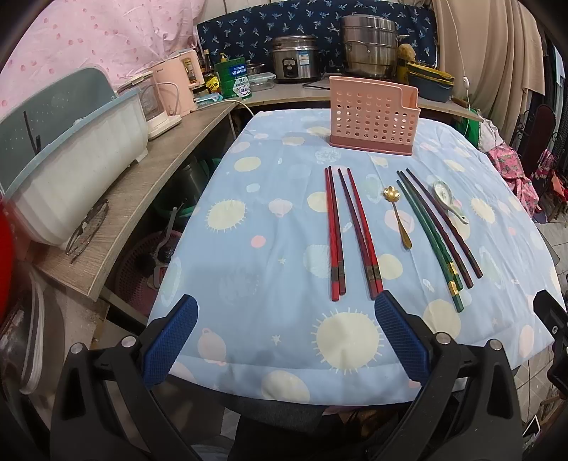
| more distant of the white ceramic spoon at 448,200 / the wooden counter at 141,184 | wooden counter |
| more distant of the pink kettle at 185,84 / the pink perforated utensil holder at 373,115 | pink kettle |
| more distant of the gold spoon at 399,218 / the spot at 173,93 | spot at 173,93 |
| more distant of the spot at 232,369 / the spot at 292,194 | spot at 292,194 |
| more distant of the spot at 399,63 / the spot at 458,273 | spot at 399,63 |
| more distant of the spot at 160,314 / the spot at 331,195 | spot at 331,195 |
